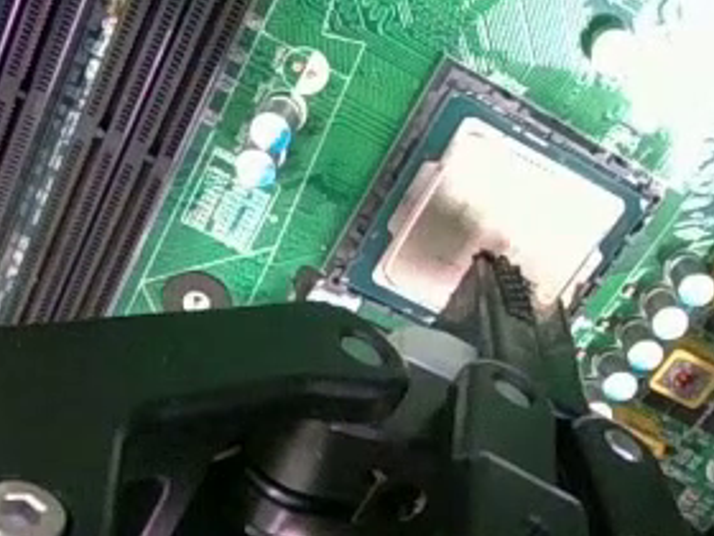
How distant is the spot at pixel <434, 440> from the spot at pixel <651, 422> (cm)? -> I'd say 8.4 centimetres.
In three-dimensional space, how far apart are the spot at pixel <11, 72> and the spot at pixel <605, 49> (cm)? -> It comes to 8.9 centimetres.
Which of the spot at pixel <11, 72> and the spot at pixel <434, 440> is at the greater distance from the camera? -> It's the spot at pixel <11, 72>.
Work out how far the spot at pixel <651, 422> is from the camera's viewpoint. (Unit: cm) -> I'd say 18.5 centimetres.
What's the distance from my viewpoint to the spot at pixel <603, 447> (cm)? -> 12.4 centimetres.
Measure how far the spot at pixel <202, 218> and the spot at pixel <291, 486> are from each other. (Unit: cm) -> 7.2 centimetres or so.
